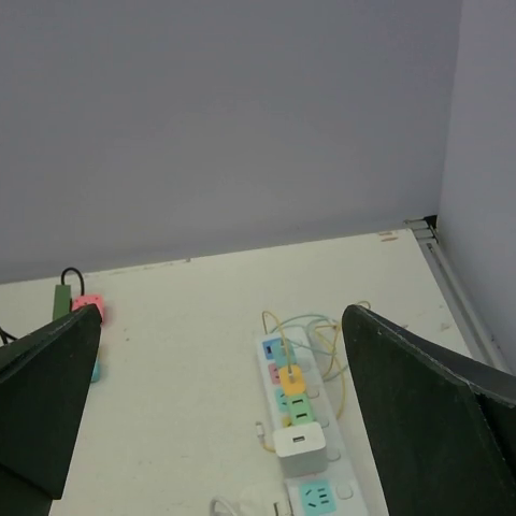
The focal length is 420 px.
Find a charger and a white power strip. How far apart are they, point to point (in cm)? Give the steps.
Charger: pixel (300, 445), depth: about 45.3 cm
White power strip: pixel (331, 491), depth: about 46.4 cm
Difference across the image: about 6.8 cm
Depth difference = 46.4 - 45.3 = 1.1 cm
Distance = sqrt(difference across the image^2 + depth difference^2) = sqrt(6.8^2 + 1.1^2) = 6.9 cm
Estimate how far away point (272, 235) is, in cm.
89.3
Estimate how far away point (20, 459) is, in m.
0.092
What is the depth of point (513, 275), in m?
0.568
